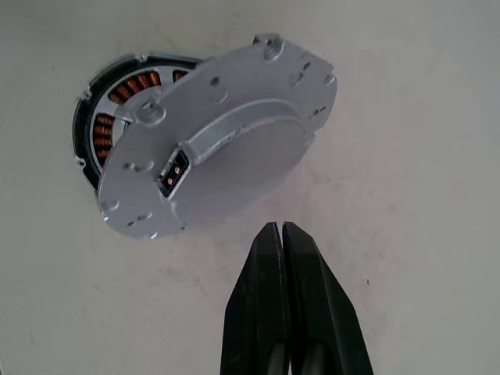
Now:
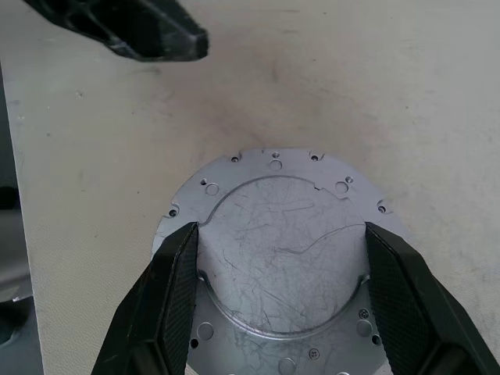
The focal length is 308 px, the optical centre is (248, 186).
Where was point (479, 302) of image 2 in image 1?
[291, 193]
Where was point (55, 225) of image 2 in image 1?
out of view
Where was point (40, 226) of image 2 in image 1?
out of view
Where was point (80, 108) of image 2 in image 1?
out of view
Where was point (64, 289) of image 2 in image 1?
out of view
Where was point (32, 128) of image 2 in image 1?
out of view
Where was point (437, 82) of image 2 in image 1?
[315, 37]
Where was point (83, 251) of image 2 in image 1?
out of view
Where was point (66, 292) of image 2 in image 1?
out of view
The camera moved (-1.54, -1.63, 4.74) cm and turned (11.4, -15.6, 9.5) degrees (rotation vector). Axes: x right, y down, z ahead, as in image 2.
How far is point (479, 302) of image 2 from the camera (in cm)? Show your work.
In image 1: (291, 193)
Lens distortion: small
With the camera's turn undone = (291, 193) rotated by (-11.4, 15.6, -9.5) degrees = (390, 243)
Shift in x = 390 - 479 = -89 px
Pixels from centre = 390 - 248 = 142 px
Depth = (focal length * move right - pixels from centre * move ahead) / shift = (308 * (-1.54) - 142 * 4.74) / (-89) = (-474.32 - 673.08) / (-89) = -1147.4 / (-89) = 12.9 cm
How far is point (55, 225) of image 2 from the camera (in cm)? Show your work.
In image 1: out of view, so can't triangulate
Depth: about 14.3 cm
